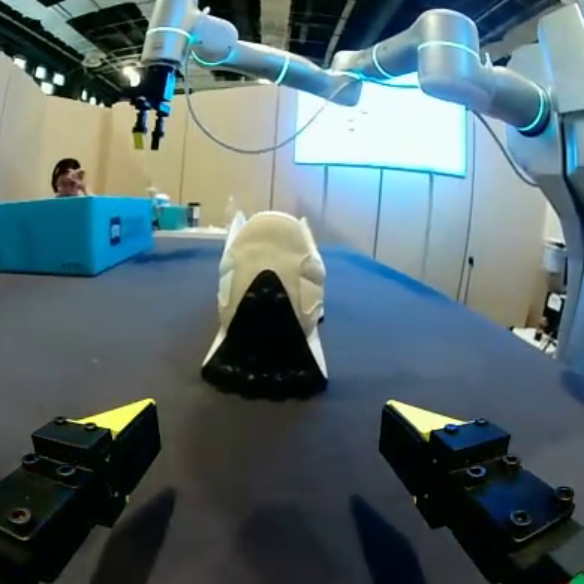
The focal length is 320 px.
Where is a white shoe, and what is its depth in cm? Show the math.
Location: (267, 354)
Endpoints: (265, 211), (265, 396)
Size in pixels = 396 - 211 = 185 px
Physical size: about 12.4 cm
Distance from the camera = focal length * physical size / size in pixels = 320 * 12.4 / 185 = 21.4 cm
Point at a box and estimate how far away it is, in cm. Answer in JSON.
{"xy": [77, 234], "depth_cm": 46.7}
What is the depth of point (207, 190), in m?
2.47
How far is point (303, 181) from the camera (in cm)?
230.0
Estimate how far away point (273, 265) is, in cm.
20.0
